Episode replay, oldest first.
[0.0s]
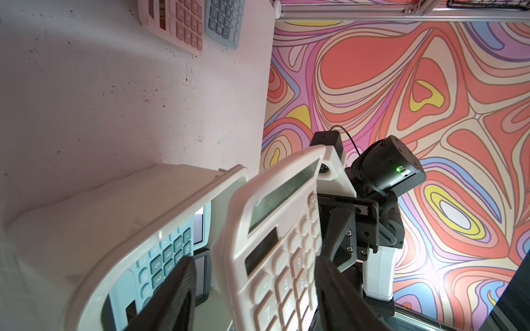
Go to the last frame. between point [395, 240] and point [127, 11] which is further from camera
point [395, 240]
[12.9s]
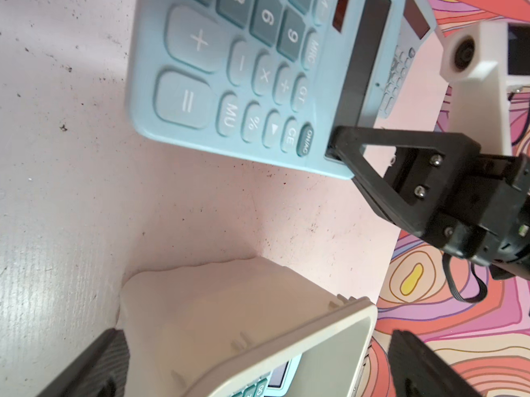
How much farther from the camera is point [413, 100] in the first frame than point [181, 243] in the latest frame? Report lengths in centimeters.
35.0 cm
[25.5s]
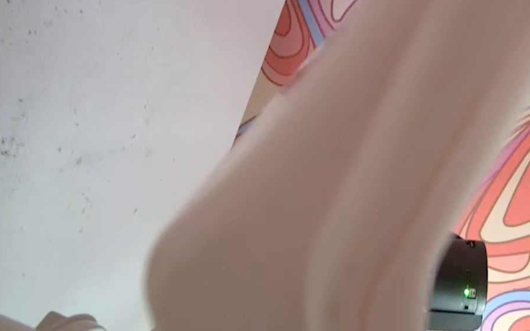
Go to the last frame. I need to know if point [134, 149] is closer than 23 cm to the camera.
nope
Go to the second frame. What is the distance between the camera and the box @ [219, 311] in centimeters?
approximately 20.1 cm
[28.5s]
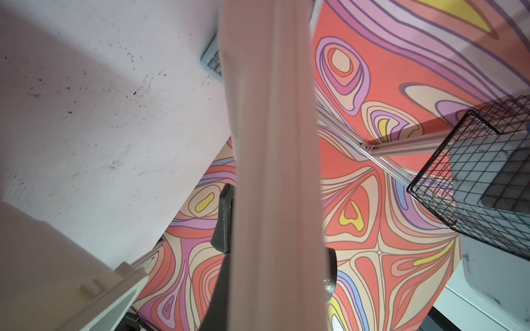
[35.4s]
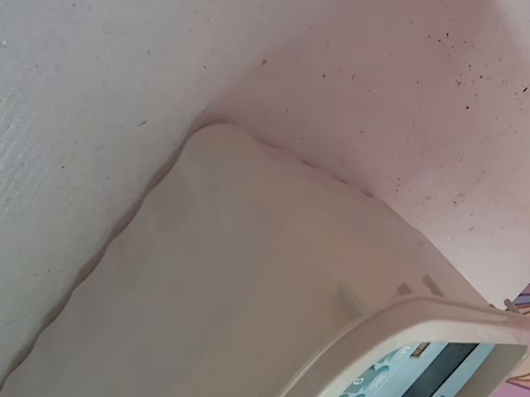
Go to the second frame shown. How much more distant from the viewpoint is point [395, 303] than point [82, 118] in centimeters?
approximately 56.1 cm
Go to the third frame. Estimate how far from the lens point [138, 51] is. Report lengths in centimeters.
approximately 39.1 cm
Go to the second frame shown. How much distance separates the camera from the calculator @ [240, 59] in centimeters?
approximately 11.7 cm
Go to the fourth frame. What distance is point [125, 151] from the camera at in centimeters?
approximately 26.4 cm
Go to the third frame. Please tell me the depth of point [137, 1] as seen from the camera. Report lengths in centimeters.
approximately 36.5 cm
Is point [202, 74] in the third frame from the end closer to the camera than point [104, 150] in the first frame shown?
nope
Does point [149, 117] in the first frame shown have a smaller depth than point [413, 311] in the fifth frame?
nope
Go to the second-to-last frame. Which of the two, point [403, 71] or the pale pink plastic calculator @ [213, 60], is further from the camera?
point [403, 71]
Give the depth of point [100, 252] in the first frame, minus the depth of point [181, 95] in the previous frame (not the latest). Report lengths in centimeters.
-17.8 cm
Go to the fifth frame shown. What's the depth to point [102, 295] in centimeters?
approximately 26.8 cm
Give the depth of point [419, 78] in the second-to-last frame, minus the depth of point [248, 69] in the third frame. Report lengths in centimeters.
-27.3 cm
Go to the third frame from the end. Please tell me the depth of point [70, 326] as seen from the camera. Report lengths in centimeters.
approximately 19.3 cm
